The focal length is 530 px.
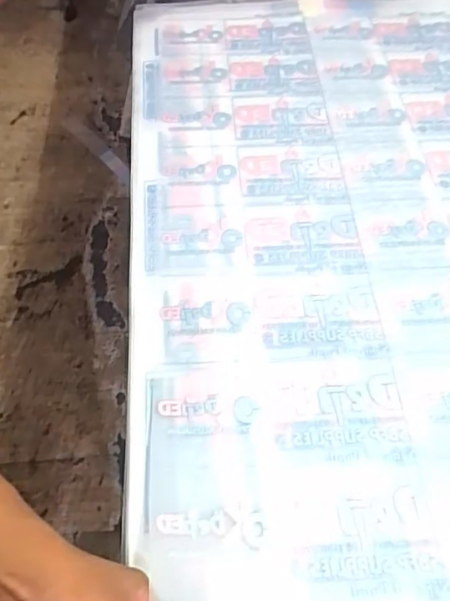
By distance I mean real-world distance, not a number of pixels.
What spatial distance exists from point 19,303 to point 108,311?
260mm

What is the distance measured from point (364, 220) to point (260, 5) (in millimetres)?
486

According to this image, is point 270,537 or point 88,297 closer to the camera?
point 270,537

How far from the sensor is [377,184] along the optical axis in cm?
66.3

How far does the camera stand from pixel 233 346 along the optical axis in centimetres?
54.7

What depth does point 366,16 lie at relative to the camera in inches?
33.42

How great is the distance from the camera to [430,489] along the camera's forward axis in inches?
19.08

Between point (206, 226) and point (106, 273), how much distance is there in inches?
38.34

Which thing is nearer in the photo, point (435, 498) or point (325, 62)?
point (435, 498)

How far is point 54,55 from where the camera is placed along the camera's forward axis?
2.10 metres

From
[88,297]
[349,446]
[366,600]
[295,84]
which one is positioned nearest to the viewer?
[366,600]

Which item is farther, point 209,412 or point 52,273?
point 52,273

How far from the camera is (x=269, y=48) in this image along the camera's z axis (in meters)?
0.80

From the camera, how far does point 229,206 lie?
637 mm

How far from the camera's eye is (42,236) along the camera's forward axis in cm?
163.4

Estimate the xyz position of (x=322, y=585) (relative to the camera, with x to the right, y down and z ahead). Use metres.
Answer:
(0.075, 0.217, 0.446)

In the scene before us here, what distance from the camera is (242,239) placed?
0.62m

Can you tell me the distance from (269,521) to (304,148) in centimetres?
44.6

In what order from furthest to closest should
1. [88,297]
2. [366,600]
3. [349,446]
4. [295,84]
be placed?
[88,297], [295,84], [349,446], [366,600]

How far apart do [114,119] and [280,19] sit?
124.3 centimetres

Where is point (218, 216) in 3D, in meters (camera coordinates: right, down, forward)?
(-0.008, -0.100, 0.630)

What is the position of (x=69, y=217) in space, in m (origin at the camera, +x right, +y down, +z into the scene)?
(-0.499, -0.267, 1.686)

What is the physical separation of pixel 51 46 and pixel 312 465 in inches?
84.32
